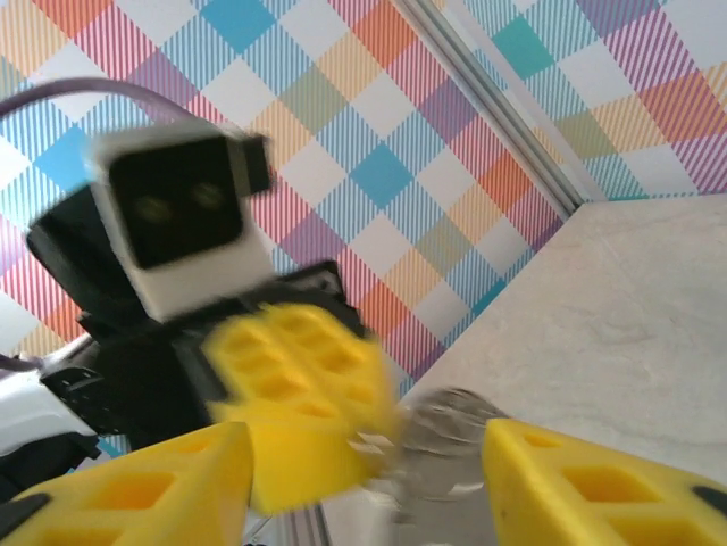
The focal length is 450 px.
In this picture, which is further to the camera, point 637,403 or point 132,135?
point 637,403

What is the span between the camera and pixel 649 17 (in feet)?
1.67

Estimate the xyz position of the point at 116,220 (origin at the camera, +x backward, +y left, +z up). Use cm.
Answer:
(-13.7, 7.5, 1.7)

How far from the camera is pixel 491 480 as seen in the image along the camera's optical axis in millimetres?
88

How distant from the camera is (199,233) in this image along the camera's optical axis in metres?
0.15

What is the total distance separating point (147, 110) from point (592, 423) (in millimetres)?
753

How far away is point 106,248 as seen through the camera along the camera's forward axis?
207 millimetres

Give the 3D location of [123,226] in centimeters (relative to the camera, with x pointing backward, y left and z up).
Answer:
(-13.8, 7.3, 1.5)

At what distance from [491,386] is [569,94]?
461 millimetres

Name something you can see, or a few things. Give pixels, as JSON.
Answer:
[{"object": "blurred keyring", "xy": [460, 438]}]

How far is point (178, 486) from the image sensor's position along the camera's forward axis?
6.6cm

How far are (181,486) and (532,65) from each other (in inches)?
31.02

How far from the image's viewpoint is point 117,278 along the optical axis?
0.21 meters

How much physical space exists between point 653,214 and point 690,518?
0.73 meters

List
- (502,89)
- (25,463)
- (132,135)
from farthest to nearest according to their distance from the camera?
1. (502,89)
2. (25,463)
3. (132,135)

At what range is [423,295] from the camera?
841mm

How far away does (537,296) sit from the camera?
2.340ft

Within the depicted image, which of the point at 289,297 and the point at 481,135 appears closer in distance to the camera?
the point at 289,297
